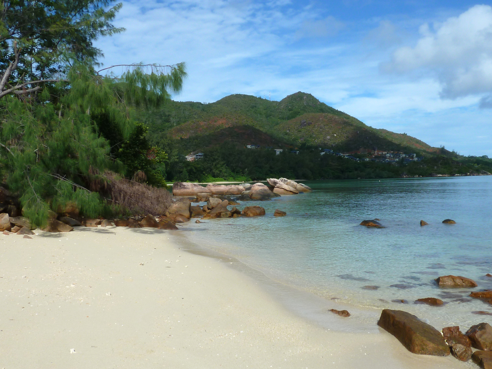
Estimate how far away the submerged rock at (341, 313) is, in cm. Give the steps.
Edges: (329, 310), (349, 312)
Physical span ≈ 29.9 cm
Apparent span = √((349 - 329)² + (312 - 310)²) = 20 px
Focal length ≈ 390 px
Depth = focal length × physical span / apparent span = 390 × 29.9 / 20 = 583.0 cm
